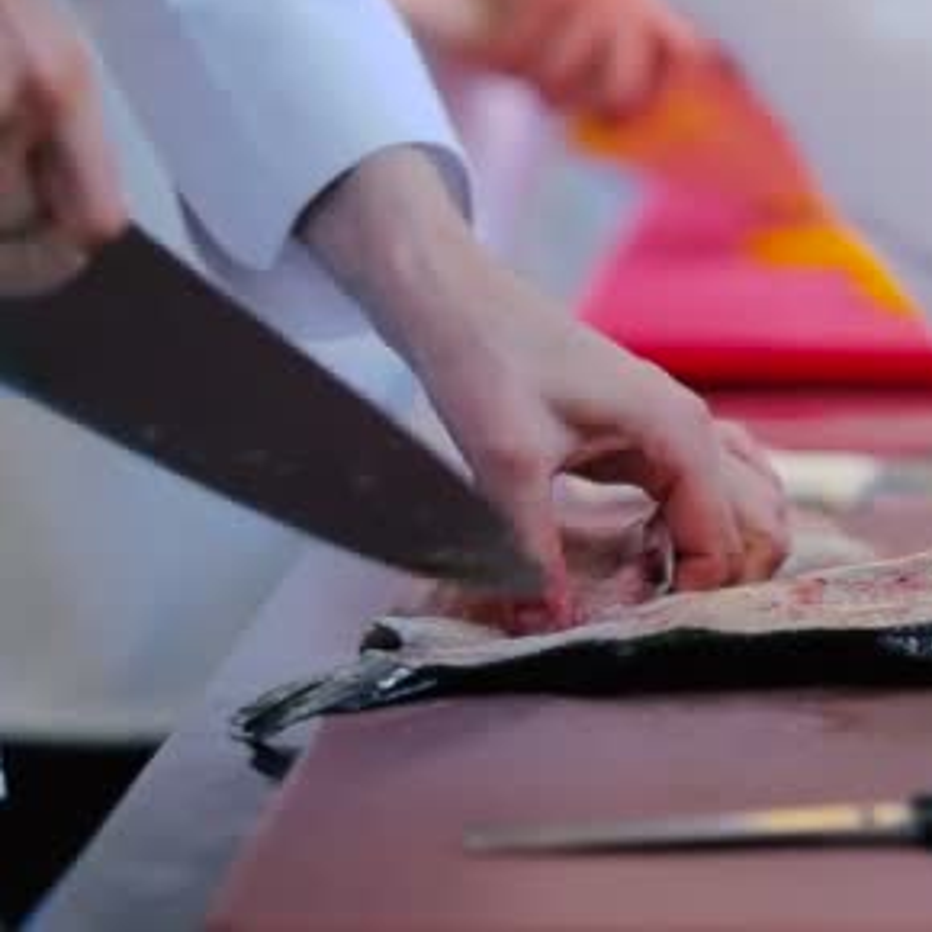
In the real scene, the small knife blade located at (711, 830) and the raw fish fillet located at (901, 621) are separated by 17 cm, point to point.
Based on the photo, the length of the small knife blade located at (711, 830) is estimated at 11 cm.
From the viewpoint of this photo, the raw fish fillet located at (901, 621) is 138 cm away.
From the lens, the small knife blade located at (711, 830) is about 122 cm away.
